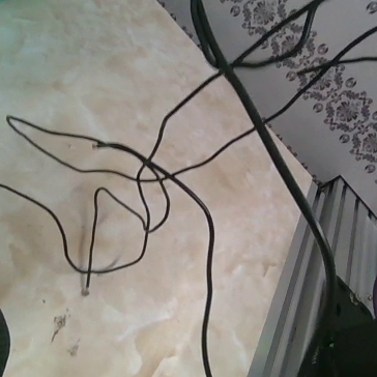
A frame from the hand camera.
From the camera's viewpoint, the closer of the surface at x=101, y=56 and the surface at x=117, y=323 is the surface at x=117, y=323.
The estimated depth of the surface at x=145, y=153 from the camera is 35.0 centimetres.
Of the surface at x=76, y=3 and the surface at x=337, y=94, the one farther from the camera is the surface at x=337, y=94.
From the look of it, the surface at x=168, y=358 is 26.2 centimetres from the camera.
The z-distance from the camera to the surface at x=353, y=103 is 55.1 centimetres.
The distance separating the surface at x=168, y=358 and the surface at x=76, y=3 is roughly 33.4 centimetres.
